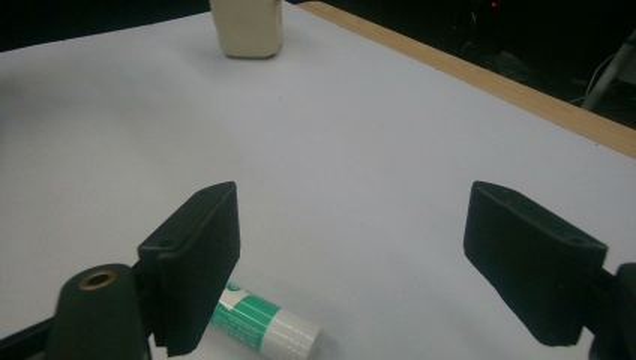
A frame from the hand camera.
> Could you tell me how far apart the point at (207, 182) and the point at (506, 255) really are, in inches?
9.6 inches
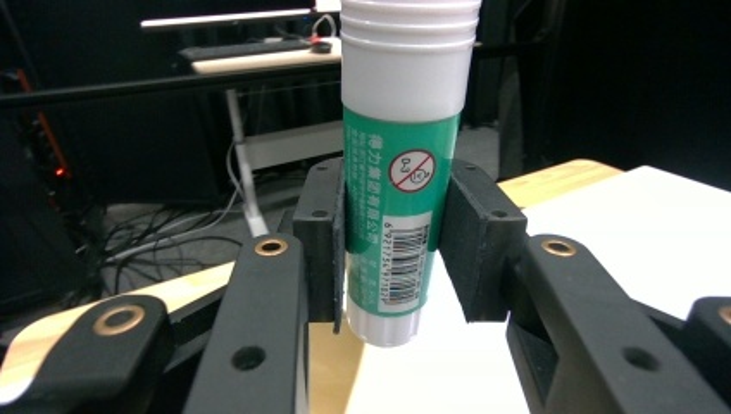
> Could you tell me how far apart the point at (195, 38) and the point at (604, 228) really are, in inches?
61.2 inches
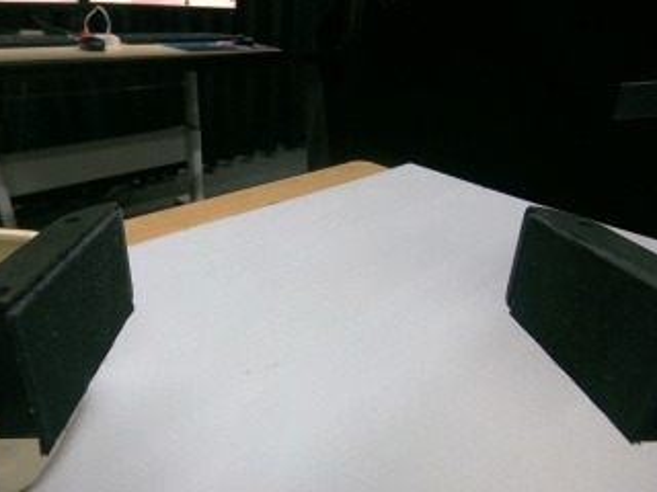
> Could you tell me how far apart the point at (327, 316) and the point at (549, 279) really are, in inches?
11.0 inches
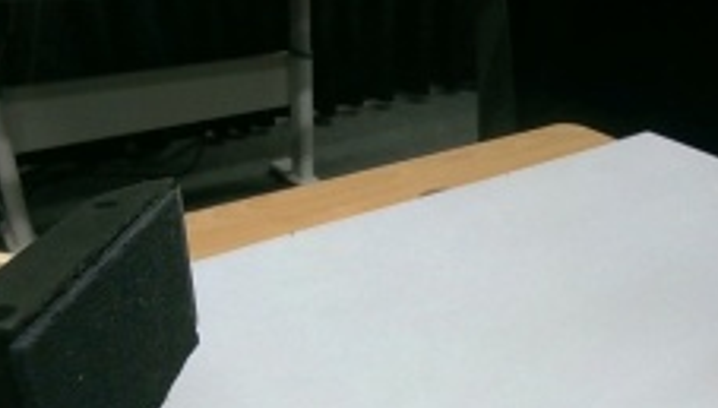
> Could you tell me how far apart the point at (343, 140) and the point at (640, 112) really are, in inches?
48.3 inches
